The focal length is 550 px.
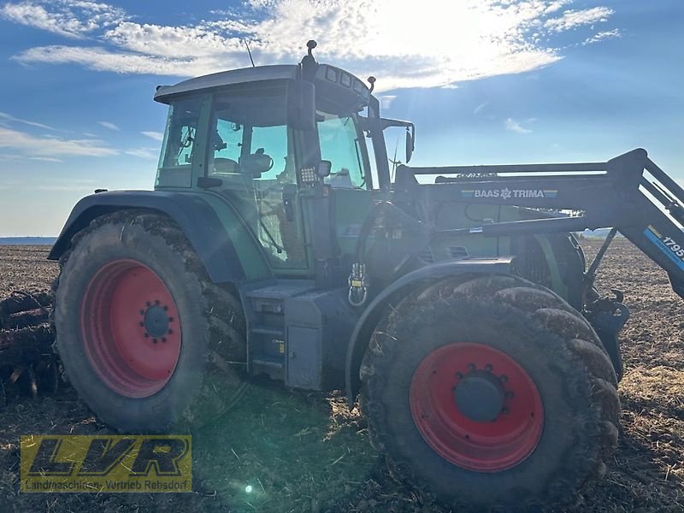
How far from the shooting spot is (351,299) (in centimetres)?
428

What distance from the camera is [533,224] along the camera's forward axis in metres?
4.11

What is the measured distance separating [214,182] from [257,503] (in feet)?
8.48

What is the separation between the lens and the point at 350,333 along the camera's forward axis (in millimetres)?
4160

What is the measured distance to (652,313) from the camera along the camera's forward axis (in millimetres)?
8492

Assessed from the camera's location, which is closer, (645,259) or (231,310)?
(231,310)

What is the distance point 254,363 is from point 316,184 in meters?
1.48

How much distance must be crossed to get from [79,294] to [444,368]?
3.19 meters

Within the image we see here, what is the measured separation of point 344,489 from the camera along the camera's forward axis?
11.6 ft

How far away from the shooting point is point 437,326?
130 inches

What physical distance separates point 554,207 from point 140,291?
3512 millimetres

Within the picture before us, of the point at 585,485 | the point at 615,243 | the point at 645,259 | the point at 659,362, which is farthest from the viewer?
the point at 615,243

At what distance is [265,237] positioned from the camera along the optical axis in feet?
15.4

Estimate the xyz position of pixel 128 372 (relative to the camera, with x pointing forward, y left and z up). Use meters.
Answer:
(4.89, 1.88, -1.02)

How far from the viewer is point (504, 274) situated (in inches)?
133

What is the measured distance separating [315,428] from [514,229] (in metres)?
2.23

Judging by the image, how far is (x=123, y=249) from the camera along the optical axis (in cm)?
449

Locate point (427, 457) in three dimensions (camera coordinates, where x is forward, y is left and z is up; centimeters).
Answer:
(333, -52, -121)

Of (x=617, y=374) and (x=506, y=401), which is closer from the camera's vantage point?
(x=506, y=401)

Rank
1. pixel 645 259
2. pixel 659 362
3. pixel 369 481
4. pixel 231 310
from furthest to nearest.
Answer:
pixel 645 259 > pixel 659 362 > pixel 231 310 > pixel 369 481

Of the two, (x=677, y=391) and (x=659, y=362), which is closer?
(x=677, y=391)

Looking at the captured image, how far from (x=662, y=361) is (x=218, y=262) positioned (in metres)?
4.93

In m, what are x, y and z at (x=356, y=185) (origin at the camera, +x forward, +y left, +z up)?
(5.12, -0.13, 0.66)
